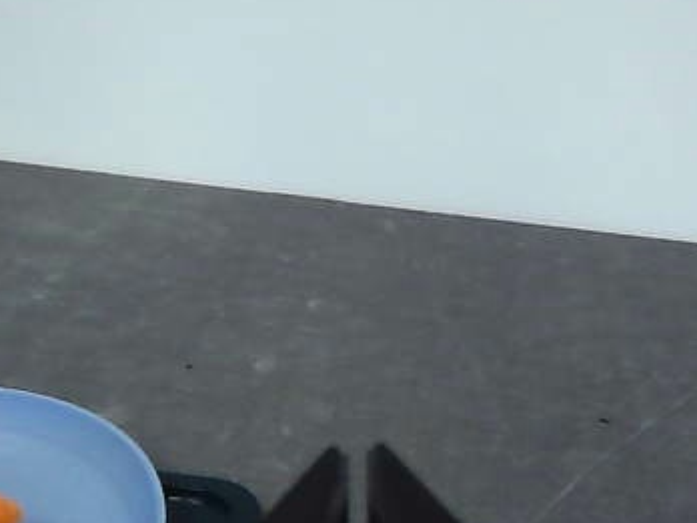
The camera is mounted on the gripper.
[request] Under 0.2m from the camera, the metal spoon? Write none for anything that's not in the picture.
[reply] none
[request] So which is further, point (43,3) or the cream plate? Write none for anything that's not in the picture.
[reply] none
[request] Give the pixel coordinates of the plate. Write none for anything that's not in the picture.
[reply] (77,487)
